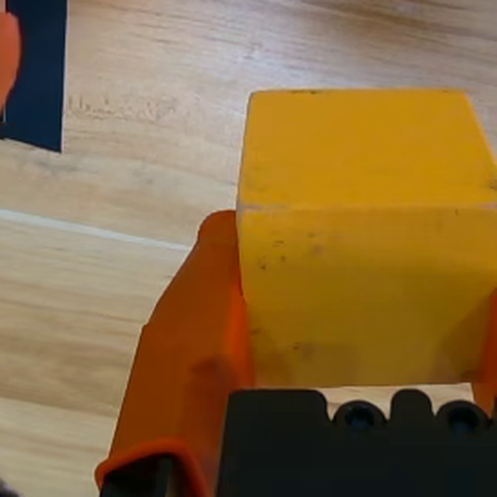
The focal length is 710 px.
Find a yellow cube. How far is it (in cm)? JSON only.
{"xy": [372, 189], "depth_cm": 11.4}
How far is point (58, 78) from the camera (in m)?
0.24
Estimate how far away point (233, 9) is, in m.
0.22
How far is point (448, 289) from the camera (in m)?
0.12
